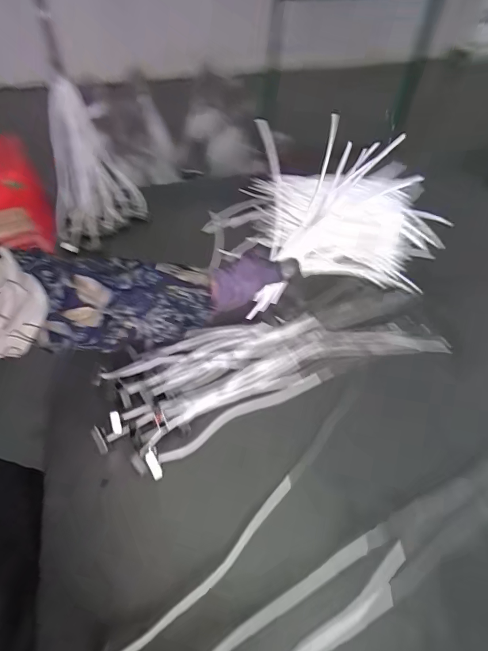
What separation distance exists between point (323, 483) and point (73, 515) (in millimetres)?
309

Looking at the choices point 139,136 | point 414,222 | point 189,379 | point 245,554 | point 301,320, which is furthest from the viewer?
point 139,136

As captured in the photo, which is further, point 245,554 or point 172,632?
point 245,554

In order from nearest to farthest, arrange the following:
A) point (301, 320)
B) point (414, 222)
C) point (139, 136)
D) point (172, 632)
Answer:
point (172, 632)
point (301, 320)
point (414, 222)
point (139, 136)

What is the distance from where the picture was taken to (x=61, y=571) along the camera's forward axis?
40.0 centimetres

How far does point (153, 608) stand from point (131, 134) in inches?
65.13

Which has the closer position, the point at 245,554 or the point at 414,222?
the point at 245,554

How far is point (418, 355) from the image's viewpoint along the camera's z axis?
0.58m

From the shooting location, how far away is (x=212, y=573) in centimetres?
41.6

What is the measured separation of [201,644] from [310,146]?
46.93 inches

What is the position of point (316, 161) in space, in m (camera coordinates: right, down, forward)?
(0.244, -0.554, 1.239)

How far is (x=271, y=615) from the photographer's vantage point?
384 millimetres

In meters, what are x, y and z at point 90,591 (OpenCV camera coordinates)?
(-0.164, 0.283, 0.392)

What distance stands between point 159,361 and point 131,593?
0.904 ft

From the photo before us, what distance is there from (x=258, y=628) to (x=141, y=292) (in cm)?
37.3

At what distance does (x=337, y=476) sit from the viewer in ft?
1.56

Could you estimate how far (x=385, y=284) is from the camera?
67.8 cm

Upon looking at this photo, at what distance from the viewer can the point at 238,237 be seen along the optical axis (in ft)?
2.50

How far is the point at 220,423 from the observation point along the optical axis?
0.50 m

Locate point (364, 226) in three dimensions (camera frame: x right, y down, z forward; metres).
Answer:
(0.239, -0.197, 0.728)

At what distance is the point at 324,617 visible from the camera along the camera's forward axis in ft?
1.24

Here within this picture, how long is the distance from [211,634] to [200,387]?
27.3cm
